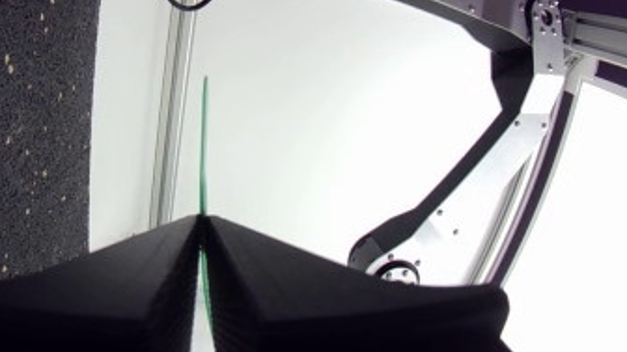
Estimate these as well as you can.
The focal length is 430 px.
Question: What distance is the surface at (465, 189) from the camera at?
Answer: Approx. 38 cm.

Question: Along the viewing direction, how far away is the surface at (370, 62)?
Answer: Approx. 76 cm.

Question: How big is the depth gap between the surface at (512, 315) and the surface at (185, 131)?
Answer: Approx. 15 cm.

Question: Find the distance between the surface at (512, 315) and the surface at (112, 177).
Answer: Approx. 93 cm.

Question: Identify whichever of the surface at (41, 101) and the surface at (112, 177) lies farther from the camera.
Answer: The surface at (112, 177).

